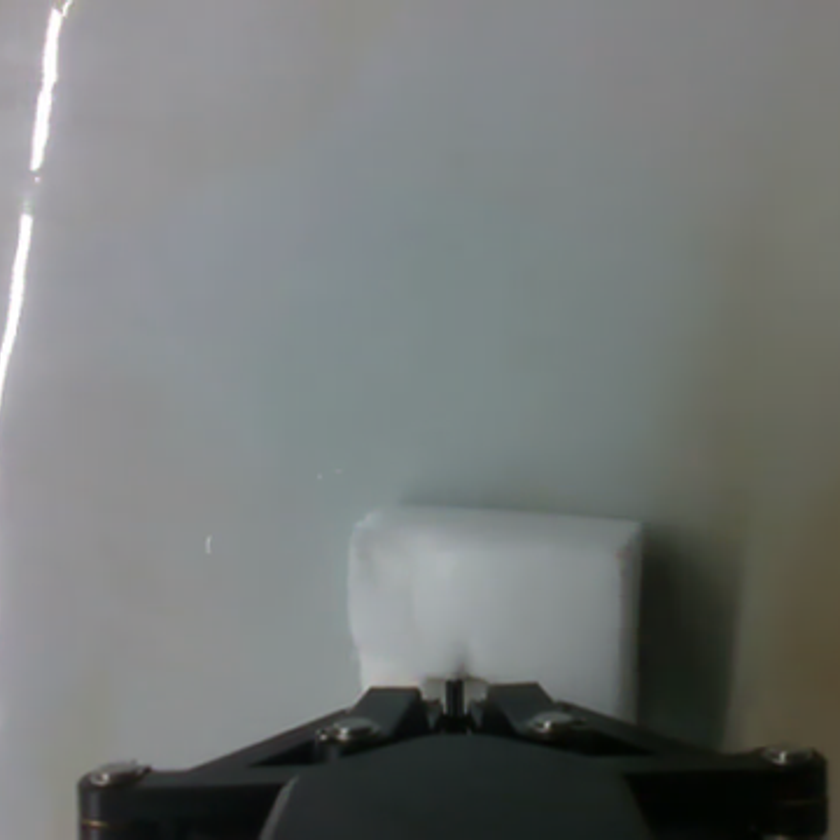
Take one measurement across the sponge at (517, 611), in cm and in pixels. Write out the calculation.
Physical size ≈ 6.9 cm
Edges: (349, 599), (635, 620)
Size in the image = √((635 − 349)² + (620 − 599)²) = 287 px
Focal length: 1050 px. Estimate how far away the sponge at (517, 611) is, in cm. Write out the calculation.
Distance from the camera = focal length × physical size / size in the image = 1050 × 6.9 / 287 = 25.2 cm
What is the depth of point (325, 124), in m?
0.284
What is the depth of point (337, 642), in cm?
28.0
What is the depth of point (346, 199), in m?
0.283
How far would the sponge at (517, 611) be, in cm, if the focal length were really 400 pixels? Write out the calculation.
Distance from the camera = focal length × physical size / size in the image = 400 × 6.9 / 287 = 9.6 cm
